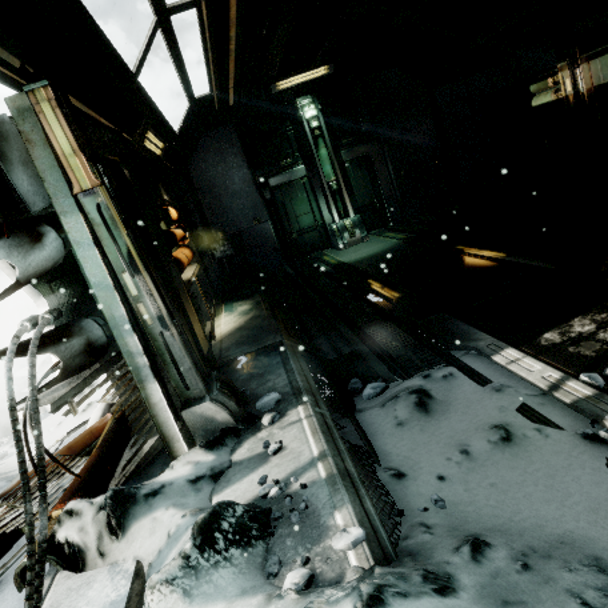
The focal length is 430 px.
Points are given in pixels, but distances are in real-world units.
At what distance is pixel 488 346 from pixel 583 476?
175cm

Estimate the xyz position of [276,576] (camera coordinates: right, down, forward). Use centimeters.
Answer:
(-13, 124, 202)

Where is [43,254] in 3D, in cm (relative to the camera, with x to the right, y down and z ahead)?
(-176, -34, 276)

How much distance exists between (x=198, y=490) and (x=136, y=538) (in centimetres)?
43

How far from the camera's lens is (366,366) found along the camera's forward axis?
4.70 m

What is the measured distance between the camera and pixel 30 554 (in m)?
2.17

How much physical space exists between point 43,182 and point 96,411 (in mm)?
3047

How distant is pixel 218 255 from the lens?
34.8 feet

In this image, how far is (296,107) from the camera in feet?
35.6

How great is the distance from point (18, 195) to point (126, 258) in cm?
98

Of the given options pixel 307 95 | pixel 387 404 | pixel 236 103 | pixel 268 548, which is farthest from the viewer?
pixel 307 95

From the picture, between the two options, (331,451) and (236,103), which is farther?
(236,103)

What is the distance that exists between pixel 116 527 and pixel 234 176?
32.5 feet

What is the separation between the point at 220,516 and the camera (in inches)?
86.1

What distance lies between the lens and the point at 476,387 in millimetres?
3651

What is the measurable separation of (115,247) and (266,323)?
3.29 metres

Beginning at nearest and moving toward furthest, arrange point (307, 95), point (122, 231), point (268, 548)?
point (268, 548)
point (122, 231)
point (307, 95)

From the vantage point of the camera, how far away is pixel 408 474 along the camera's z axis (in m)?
2.82

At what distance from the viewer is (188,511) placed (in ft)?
8.37

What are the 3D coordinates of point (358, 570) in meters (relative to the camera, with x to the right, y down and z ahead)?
(0.23, 1.14, 1.92)

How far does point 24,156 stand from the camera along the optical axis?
2765 mm

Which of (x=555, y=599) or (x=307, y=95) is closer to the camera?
(x=555, y=599)

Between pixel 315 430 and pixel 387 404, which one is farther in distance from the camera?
pixel 387 404
